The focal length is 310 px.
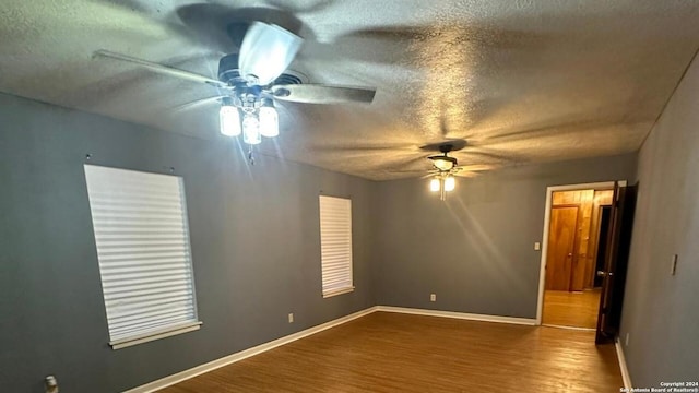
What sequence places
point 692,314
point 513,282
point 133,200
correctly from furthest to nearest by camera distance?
point 513,282 → point 133,200 → point 692,314

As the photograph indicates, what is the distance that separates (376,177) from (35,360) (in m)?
4.46

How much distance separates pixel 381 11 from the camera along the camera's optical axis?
122 centimetres

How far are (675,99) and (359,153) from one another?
2609 millimetres

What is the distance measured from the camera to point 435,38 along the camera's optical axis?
55.6 inches

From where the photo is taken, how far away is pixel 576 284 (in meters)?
6.78

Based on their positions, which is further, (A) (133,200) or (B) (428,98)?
(A) (133,200)

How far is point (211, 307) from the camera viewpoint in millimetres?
3199

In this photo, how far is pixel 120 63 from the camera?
1.61m

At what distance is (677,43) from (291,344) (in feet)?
14.0

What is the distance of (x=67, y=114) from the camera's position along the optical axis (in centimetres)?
230

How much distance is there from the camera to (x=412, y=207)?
5.48 meters

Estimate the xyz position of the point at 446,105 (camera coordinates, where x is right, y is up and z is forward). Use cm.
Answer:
(70, 66, 224)

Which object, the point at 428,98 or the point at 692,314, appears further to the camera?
the point at 428,98

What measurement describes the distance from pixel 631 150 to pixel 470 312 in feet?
10.2

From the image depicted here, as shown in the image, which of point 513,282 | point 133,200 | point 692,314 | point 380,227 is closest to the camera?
point 692,314

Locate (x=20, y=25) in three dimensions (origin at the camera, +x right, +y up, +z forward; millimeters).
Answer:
(-1378, 715, 1291)

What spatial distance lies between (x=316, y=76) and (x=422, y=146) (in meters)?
1.93

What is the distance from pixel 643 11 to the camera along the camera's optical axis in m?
1.20

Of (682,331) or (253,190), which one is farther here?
(253,190)

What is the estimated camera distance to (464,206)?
5055 millimetres

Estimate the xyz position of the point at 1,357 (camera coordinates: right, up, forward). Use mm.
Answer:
(-2268, -1050, 2012)

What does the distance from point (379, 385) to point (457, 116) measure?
8.35 ft
